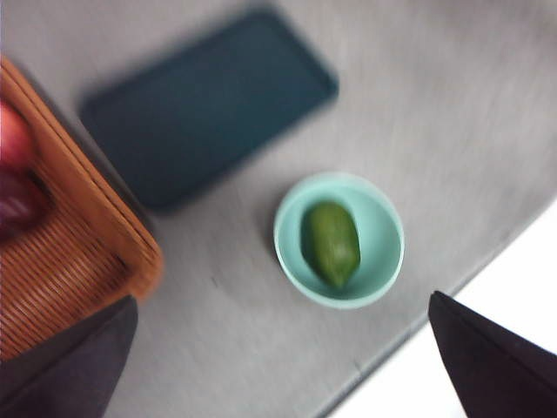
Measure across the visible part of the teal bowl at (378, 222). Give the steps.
Real span ≈ 12.3 cm
Edges: (274, 240), (404, 240)
Span in pixels = 404 − 274 = 130 px
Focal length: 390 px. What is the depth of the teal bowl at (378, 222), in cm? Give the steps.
Depth = focal length × real span / span in pixels = 390 × 12.3 / 130 = 36.9 cm
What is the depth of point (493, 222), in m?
0.446
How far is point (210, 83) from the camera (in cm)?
46.8
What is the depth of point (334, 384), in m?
0.372
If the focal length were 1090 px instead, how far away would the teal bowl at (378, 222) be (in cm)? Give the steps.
Depth = focal length × real span / span in pixels = 1090 × 12.3 / 130 = 103.1 cm
